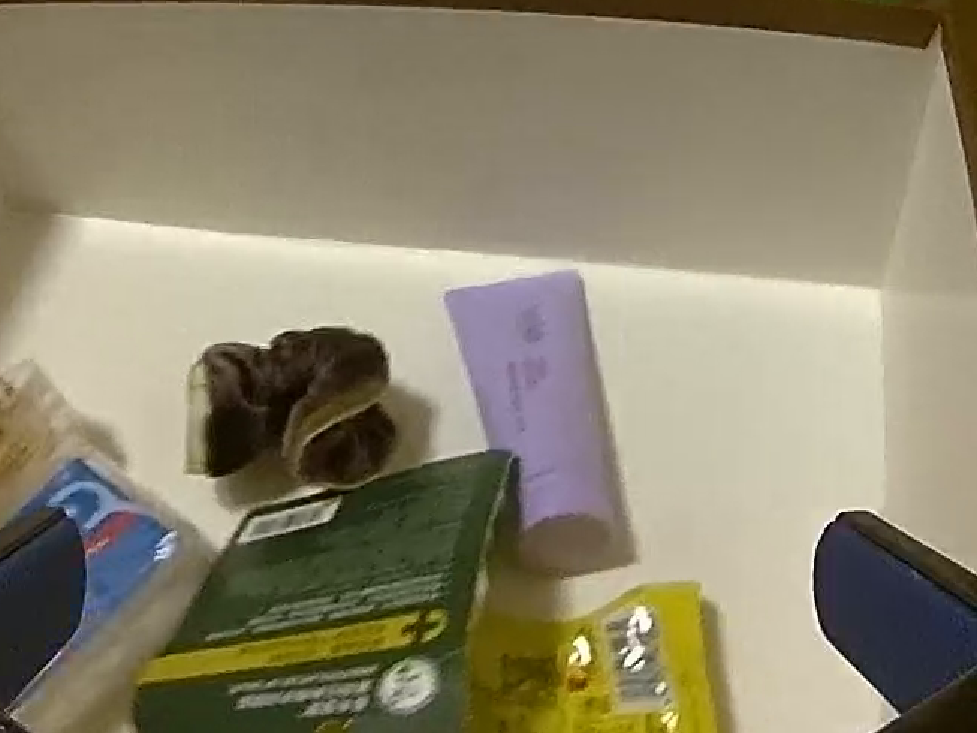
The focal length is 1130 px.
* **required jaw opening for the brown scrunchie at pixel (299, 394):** 2.2 inches
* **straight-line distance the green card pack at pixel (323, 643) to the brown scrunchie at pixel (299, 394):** 3.5 inches
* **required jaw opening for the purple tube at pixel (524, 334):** 1.4 inches
